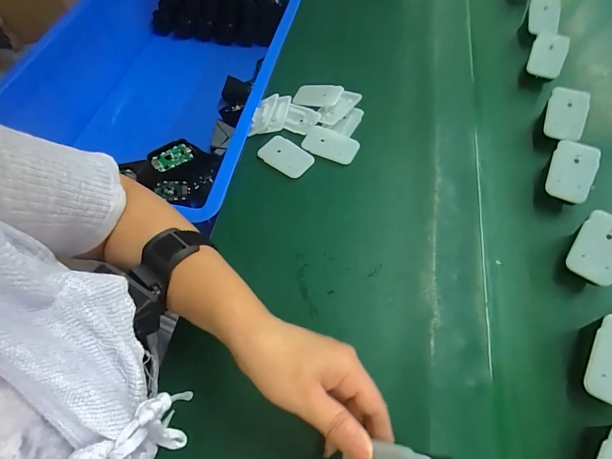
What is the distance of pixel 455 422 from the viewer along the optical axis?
278mm

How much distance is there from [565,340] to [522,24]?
1.511 feet

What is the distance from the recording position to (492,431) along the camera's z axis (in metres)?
0.272

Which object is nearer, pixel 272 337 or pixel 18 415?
pixel 18 415

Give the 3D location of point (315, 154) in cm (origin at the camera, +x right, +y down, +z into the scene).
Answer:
(1.2, -9.5, 41.5)

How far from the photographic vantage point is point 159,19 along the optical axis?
28.60 inches

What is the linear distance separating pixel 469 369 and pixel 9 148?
15.16 inches

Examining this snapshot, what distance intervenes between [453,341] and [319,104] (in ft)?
1.098

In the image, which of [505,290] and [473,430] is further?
[505,290]

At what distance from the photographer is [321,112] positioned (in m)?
0.442

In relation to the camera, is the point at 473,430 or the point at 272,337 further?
the point at 473,430

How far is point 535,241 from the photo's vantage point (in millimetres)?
357

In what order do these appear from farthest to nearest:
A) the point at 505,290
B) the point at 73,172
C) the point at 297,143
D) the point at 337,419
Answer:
the point at 297,143 → the point at 505,290 → the point at 73,172 → the point at 337,419

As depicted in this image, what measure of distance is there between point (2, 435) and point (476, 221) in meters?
0.402

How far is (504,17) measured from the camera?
0.547m

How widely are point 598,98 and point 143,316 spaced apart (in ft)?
6.106

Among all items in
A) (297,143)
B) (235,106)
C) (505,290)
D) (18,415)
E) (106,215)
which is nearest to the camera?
(18,415)

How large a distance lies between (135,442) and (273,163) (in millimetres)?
322

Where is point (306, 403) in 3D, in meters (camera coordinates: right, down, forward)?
(0.001, 0.110, 0.208)

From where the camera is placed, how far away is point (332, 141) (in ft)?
1.380

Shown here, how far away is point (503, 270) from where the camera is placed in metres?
0.338

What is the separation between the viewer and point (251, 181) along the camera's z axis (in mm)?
420

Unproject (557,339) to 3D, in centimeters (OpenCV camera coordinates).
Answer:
(23.3, 10.2, 30.5)
